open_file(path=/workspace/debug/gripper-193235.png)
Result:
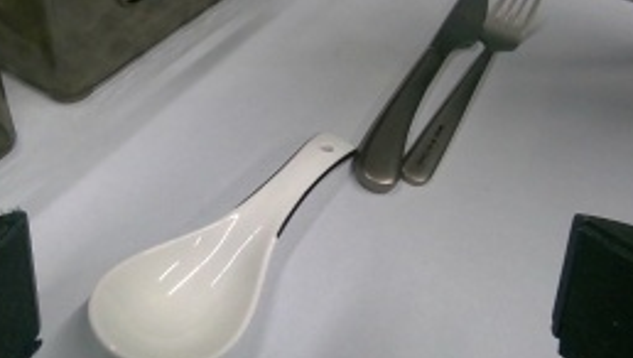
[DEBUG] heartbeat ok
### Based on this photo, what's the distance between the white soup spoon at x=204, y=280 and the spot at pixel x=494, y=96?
Somewhere around 18cm.

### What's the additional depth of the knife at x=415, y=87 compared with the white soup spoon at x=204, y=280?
About 10cm.

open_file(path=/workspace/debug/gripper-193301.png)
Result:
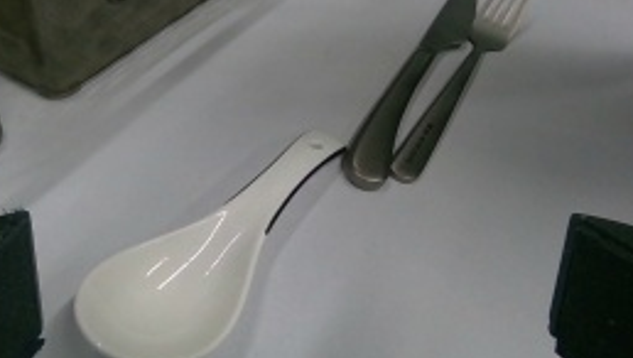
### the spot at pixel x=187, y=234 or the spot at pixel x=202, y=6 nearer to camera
The spot at pixel x=187, y=234 is in front.

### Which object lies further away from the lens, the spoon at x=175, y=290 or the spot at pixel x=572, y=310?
That would be the spoon at x=175, y=290.

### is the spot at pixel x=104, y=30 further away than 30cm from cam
No

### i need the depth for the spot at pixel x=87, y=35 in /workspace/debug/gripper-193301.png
Approximately 21cm.

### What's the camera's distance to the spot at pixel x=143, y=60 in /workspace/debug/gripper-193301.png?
About 25cm.

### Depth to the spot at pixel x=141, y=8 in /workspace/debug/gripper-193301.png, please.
Close to 24cm.

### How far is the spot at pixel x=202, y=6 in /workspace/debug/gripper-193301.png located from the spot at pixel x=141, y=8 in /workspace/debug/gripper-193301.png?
Looks like 6cm.

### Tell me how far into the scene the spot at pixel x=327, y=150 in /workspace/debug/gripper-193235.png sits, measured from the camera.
That's 22cm.

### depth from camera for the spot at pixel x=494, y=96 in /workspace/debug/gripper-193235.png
Depth: 28cm.

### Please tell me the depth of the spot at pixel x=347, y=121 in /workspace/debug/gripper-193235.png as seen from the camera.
25cm, roughly.

